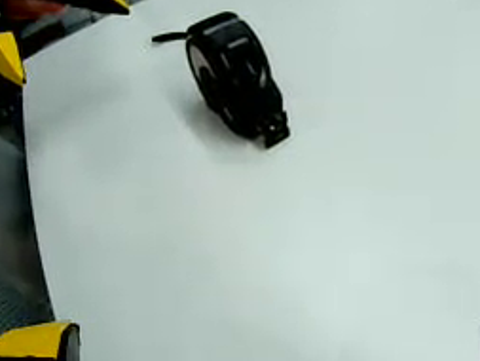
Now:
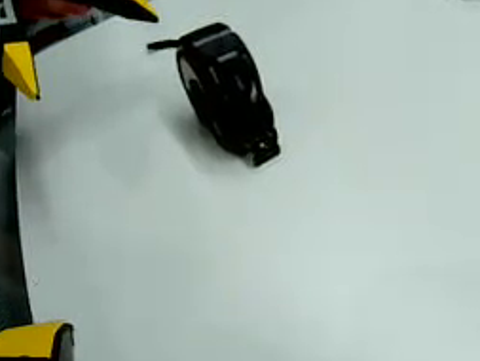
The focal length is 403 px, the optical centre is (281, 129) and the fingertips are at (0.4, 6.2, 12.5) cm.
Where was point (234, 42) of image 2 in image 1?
[243, 30]
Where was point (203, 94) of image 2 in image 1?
[214, 80]
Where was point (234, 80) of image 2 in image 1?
[245, 65]
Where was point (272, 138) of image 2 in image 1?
[281, 121]
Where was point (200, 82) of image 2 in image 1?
[211, 69]
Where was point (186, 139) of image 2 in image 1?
[197, 125]
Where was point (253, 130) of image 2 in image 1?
[263, 113]
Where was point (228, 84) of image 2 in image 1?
[239, 69]
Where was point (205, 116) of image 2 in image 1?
[215, 102]
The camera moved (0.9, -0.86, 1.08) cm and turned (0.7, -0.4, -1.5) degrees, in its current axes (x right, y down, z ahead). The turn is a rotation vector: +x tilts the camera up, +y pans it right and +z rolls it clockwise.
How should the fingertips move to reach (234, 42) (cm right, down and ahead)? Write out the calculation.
Match in image 1: (243, 30)
Lens distortion: small
Without the rotation = (243, 30) rotated by (-0.7, 0.4, 1.5) degrees = (248, 34)
Shift in x = 248 − 234 = 14 px
Pixels from centre = 248 − 281 = -33 px
Depth = (focal length × move right − pixels from centre × move ahead) / shift = (403 × 0.9 − (-33) × 1.08) / 14 = (362.7 − (-35.64)) / 14 = 398.34 / 14 = 28.5 cm
Right of the camera ≈ -3.4 cm
Down from the camera ≈ -6.3 cm
Offset = (right, down, depth) − fingertips = (-3.4, -6.3, 28.5) − (0.4, 6.2, 12.5) = (-3.8, -12.5, 16.0) cm
If I closed now, would that point be between the fingertips? no
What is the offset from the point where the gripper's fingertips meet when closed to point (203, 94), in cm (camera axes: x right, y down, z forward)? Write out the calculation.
Match in image 1: (214, 80)
Lens distortion: small
Without the rotation = (214, 80) rotated by (-0.7, 0.4, 1.5) degrees = (218, 83)
Shift in x = 218 − 203 = 15 px
Pixels from centre = 218 − 281 = -63 px
Depth = (focal length × move right − pixels from centre × move ahead) / shift = (403 × 0.9 − (-63) × 1.08) / 15 = (362.7 − (-68.04)) / 15 = 430.74 / 15 = 28.7 cm
Right of the camera = (x − centre x) × depth / focal length = (203 − 281) × 28.7 / 403 = -5.6 cm
Down from the camera = (y − centre y) × depth / focal length = (94 − 129) × 28.7 / 403 = -2.5 cm
Offset = (right, down, depth) − fingertips = (-5.6, -2.5, 28.7) − (0.4, 6.2, 12.5) = (-6.0, -8.7, 16.2) cm
If I closed now, would that point be between the fingertips? no
